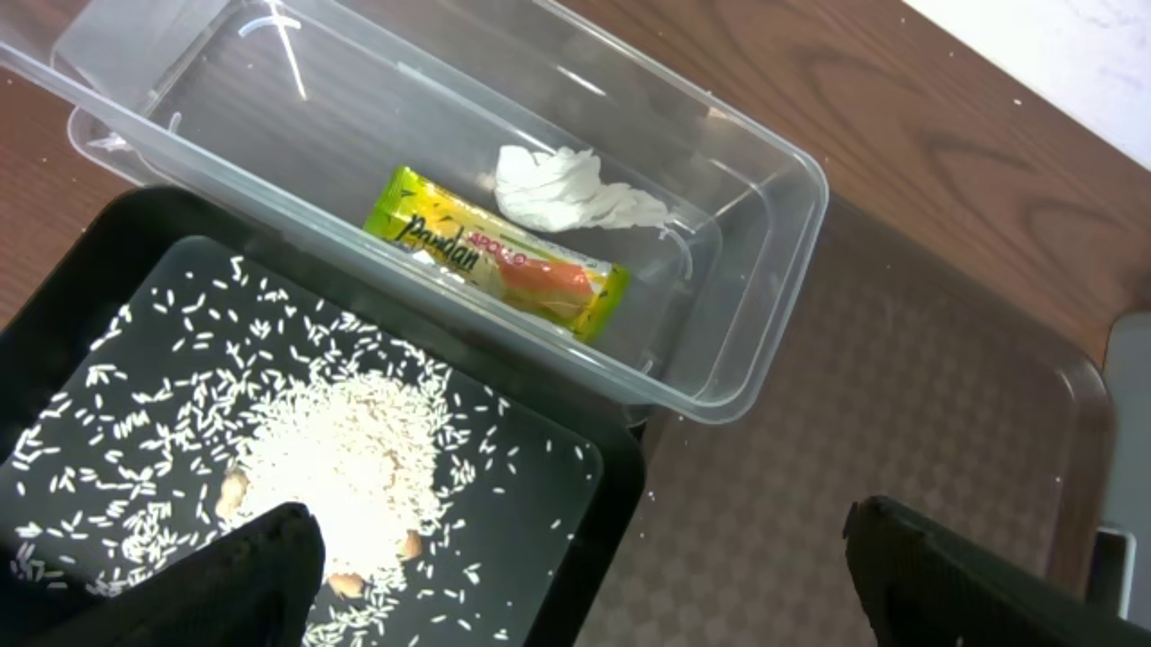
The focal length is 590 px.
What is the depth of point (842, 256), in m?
0.38
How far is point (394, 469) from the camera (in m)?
0.29
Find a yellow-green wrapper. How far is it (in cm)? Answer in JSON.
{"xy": [542, 277], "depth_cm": 31.0}
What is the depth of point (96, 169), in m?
0.28
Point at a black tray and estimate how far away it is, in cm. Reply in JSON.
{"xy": [137, 252], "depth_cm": 27.3}
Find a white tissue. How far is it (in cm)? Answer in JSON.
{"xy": [553, 196], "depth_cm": 30.3}
